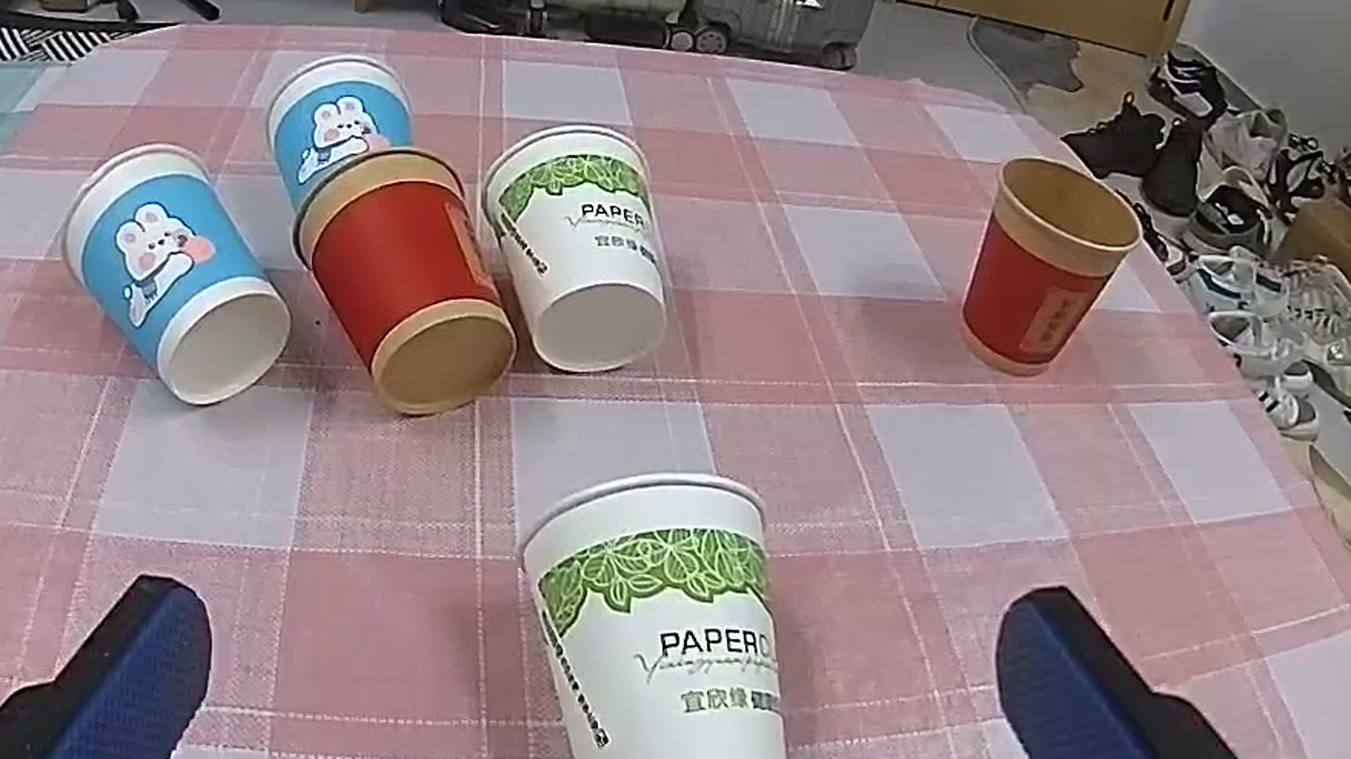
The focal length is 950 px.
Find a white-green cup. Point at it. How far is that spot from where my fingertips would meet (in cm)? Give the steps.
Where the fingertips would meet: at (599, 562), depth ≈ 13.1 cm
White-green cup: at (577, 265), depth ≈ 36.1 cm
Forward = object depth − fingertip depth = 36.1 − 13.1 = 23.0 cm
Right of the fingertips ≈ -0.9 cm
Down from the fingertips ≈ -5.4 cm
Total distance = √(forward² + right² + down²) = √(23.0² + (-0.9)² + (-5.4)²) = 23.6 cm
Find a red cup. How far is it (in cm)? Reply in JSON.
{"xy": [409, 295], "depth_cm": 33.3}
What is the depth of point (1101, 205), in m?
0.41
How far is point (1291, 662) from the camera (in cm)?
30.7
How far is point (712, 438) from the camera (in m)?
0.37
